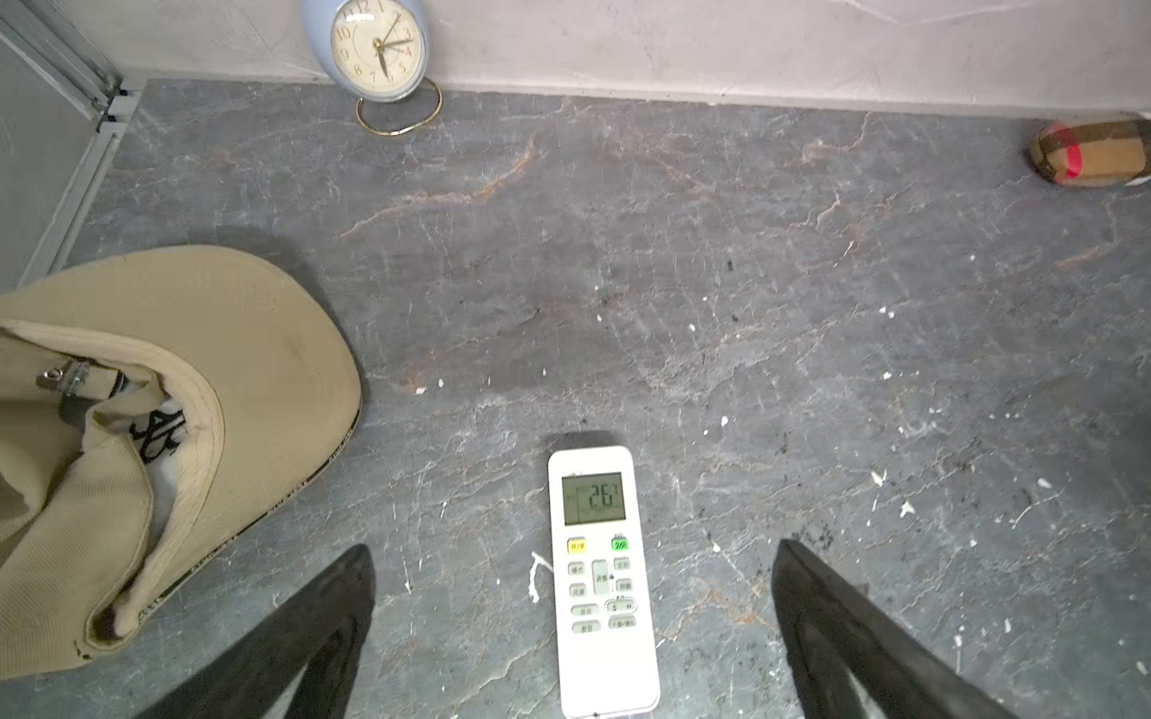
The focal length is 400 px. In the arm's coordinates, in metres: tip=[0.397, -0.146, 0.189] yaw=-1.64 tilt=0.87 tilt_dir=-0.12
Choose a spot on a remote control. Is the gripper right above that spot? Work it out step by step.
Remote control: at (601, 579)
Where the gripper would land: (555, 545)
Offset right in the image ≈ 0.027 m
Offset up in the image ≈ -0.017 m
Image right, in the arm's axes = (cos(yaw), sin(yaw)) = (cos(-1.64), sin(-1.64)) = (-0.069, -0.998)
Image up, in the arm's axes = (-sin(yaw), cos(yaw)) = (0.998, -0.069)
Move = offset right · image right + offset up · image up = 0.027 · (-0.069, -0.998) + (-0.017) · (0.998, -0.069) = (-0.019, -0.026) m
New position = tip + move = (0.397, -0.146) + (-0.019, -0.026) = (0.378, -0.172) m
Distance to move = √((-0.019)² + (-0.026)²) = 0.032 m
Lined up (within 0.02 m)? 0.032 ≥ 0.02, so no
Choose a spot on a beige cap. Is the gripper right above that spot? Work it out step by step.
Beige cap: at (156, 405)
Where the gripper would land: (555, 545)
Offset right in the image ≈ -0.250 m
Offset up in the image ≈ 0.077 m
Image right, in the arm's axes = (cos(yaw), sin(yaw)) = (cos(-1.64), sin(-1.64)) = (-0.069, -0.998)
Image up, in the arm's axes = (-sin(yaw), cos(yaw)) = (0.998, -0.069)
Move = offset right · image right + offset up · image up = -0.250 · (-0.069, -0.998) + 0.077 · (0.998, -0.069) = (0.094, 0.244) m
New position = tip + move = (0.397, -0.146) + (0.094, 0.244) = (0.491, 0.098) m
Distance to move = √(0.094² + 0.244²) = 0.261 m
Lined up (within 0.02 m)? 0.261 ≥ 0.02, so no
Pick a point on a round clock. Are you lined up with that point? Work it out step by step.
Round clock: at (379, 46)
Where the gripper would land: (555, 545)
Offset right in the image ≈ -0.140 m
Offset up in the image ≈ 0.329 m
Image right, in the arm's axes = (cos(yaw), sin(yaw)) = (cos(-1.64), sin(-1.64)) = (-0.069, -0.998)
Image up, in the arm's axes = (-sin(yaw), cos(yaw)) = (0.998, -0.069)
Move = offset right · image right + offset up · image up = -0.140 · (-0.069, -0.998) + 0.329 · (0.998, -0.069) = (0.338, 0.117) m
New position = tip + move = (0.397, -0.146) + (0.338, 0.117) = (0.735, -0.029) m
Distance to move = √(0.338² + 0.117²) = 0.358 m
Lined up (within 0.02 m)? 0.358 ≥ 0.02, so no
